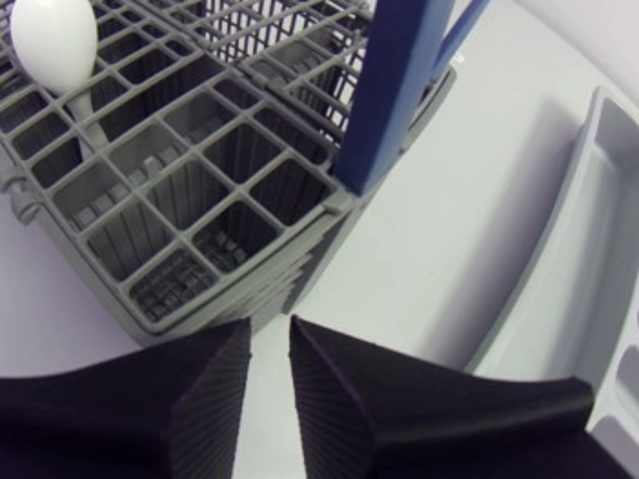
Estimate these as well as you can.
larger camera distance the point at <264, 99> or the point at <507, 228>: point at <507, 228>
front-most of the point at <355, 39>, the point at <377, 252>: point at <355, 39>
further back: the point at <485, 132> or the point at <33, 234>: point at <485, 132>
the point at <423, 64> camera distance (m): 0.09
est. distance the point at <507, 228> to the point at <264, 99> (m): 0.23
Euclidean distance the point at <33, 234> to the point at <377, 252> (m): 0.20
